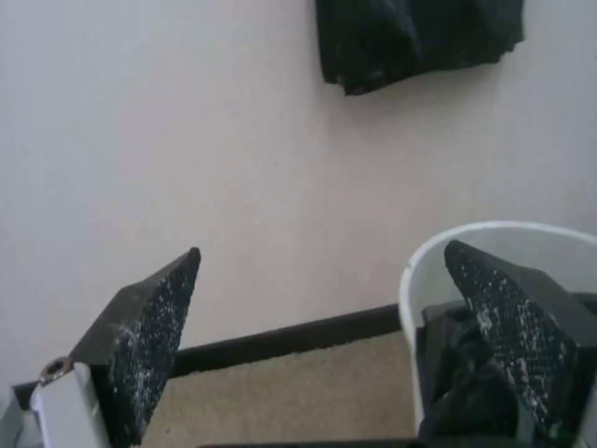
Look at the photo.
- How far does point (400,192) lie from the point of view of this shot?
- 56.5 cm
- Which is more close to camera, point (283,363) or point (382,62)?
- Point (382,62)
- From the camera's viewpoint, is point (72,45) closer in than point (552,208)? Write 1 for yes and 0 for no.
- 1
- How far off is point (42,210) from whoever took this picture?
- 52.2 cm
